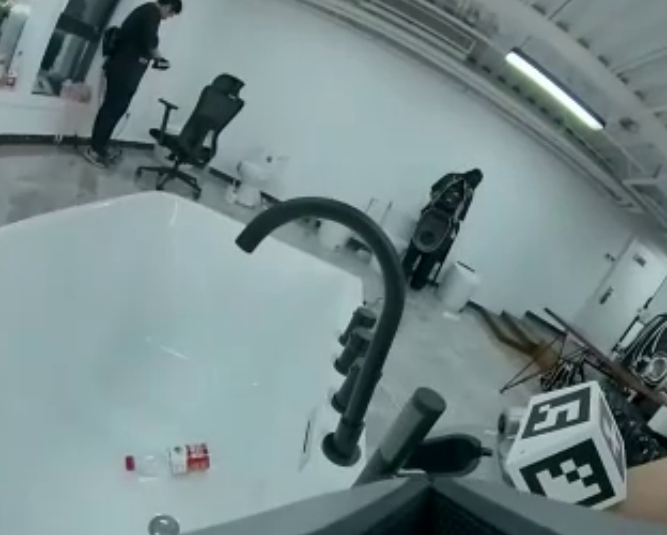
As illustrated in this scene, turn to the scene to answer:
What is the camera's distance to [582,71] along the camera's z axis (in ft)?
6.918

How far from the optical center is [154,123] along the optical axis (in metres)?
3.818

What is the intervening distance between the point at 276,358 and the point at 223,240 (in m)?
0.434

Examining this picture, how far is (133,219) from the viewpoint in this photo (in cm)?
90.2

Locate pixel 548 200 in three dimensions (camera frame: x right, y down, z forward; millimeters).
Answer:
(2821, -1018, 3718)

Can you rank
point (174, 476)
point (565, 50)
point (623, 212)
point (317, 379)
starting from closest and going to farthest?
point (174, 476) → point (317, 379) → point (565, 50) → point (623, 212)

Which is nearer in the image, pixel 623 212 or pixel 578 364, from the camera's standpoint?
pixel 578 364

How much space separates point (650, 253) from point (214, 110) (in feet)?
19.737

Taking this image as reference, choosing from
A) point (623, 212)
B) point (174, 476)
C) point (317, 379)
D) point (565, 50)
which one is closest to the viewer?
point (174, 476)

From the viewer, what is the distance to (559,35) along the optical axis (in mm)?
2061

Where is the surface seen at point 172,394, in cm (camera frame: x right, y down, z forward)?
(-49.0, 35.4, 89.8)

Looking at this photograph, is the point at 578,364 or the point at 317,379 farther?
the point at 578,364

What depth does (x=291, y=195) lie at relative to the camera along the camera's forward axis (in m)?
4.283

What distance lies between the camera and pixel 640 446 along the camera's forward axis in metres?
1.335

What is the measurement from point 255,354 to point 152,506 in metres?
0.584

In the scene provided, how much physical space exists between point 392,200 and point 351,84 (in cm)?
151.9

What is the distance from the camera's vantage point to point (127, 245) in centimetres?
89.0

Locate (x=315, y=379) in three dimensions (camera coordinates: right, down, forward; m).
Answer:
(-0.071, 0.377, 1.065)

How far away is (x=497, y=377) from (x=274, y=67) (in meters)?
4.329

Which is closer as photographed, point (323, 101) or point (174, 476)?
point (174, 476)

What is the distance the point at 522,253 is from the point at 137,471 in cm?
455.2

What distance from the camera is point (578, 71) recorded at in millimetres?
2361

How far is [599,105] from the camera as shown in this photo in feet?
8.342
